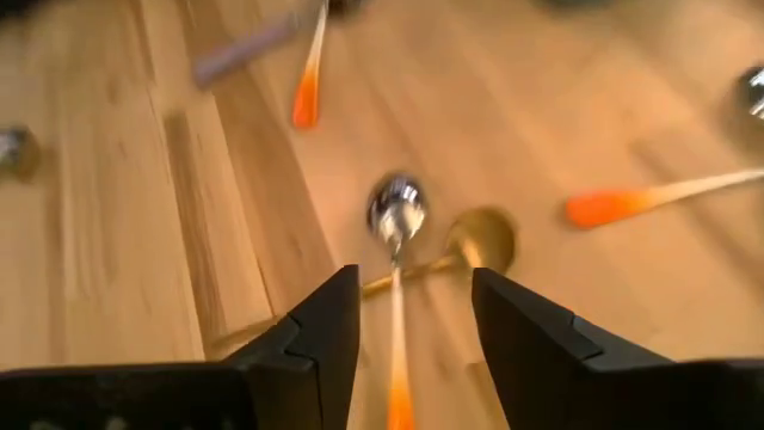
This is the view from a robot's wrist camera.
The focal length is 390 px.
From the gripper's fingertips, is the orange-red handle seen at [396, 213] farther than 0.08 m away in a straight line? Write 1 for yes and 0 for no.
1
Is the gold spoon seen at [480, 237] currently to the right of your hand? Write 1 for yes and 0 for no.
1
Is it true that advancing the gripper 0.04 m would make its fingertips undershoot the gold spoon seen at [480, 237]? Write 1 for yes and 0 for no.
1
